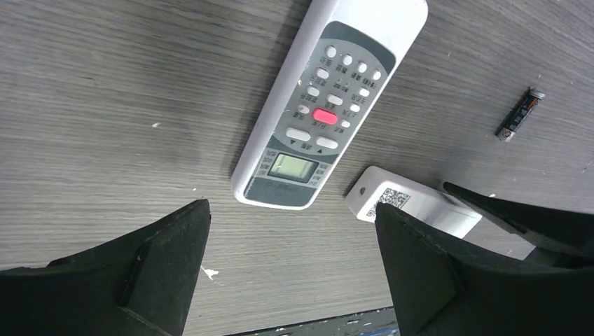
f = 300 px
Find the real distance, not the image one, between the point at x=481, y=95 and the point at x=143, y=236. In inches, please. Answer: Looks like 8.9in.
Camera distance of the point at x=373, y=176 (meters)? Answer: 0.206m.
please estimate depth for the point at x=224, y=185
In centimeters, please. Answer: Roughly 18.1cm.
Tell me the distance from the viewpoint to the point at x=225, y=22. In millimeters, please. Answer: It's 129mm away.
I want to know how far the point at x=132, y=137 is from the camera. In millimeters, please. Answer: About 144mm from the camera.
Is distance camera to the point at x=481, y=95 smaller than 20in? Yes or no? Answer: Yes
